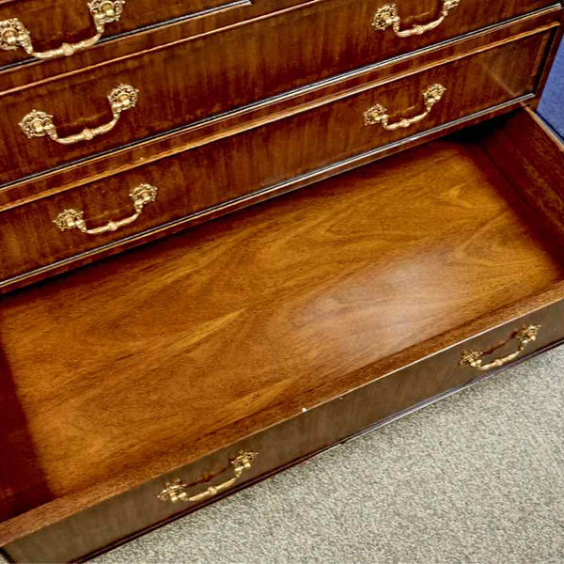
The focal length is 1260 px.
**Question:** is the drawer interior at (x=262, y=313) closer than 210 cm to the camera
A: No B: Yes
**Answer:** B

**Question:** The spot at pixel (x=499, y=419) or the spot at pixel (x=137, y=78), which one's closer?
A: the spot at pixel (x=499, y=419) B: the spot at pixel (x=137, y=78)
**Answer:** B

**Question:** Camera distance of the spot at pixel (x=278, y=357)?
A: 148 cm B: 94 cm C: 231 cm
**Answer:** A

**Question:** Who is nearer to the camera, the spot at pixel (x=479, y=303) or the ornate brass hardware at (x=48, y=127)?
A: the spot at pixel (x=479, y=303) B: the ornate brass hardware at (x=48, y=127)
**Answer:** B

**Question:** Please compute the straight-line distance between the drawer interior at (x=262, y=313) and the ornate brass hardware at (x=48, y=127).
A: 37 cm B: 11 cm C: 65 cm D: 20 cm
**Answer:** A

